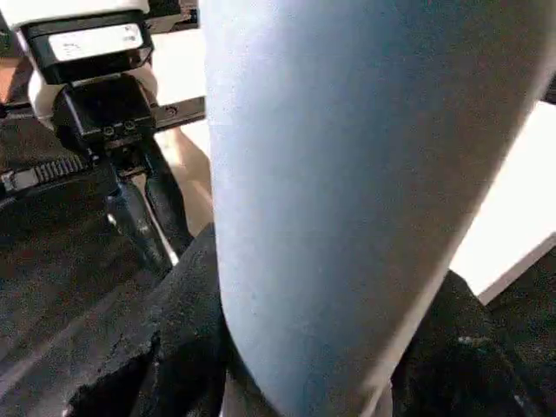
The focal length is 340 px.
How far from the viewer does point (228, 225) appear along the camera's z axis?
0.060 m

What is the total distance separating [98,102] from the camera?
0.199 metres

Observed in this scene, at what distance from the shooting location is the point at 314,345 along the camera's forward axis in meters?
0.062

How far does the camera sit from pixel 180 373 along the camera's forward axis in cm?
6.0

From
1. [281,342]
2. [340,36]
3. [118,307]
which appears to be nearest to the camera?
[340,36]

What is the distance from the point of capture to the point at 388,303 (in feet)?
0.190

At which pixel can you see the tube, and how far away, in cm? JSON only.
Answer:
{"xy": [347, 174], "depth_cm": 4.6}

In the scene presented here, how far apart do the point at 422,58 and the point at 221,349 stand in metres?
0.062

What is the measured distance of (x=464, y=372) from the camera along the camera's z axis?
2.38 inches

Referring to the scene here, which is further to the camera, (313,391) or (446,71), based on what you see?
(313,391)

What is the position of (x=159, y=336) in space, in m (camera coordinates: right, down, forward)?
(-0.021, 0.023, 0.061)

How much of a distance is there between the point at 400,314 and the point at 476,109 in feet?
0.118

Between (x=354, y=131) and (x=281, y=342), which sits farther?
(x=281, y=342)

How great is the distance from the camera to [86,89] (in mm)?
196

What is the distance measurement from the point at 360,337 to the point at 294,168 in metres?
0.034

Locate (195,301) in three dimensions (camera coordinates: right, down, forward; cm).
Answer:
(-1.7, 1.9, 7.0)

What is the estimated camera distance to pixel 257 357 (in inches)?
2.71
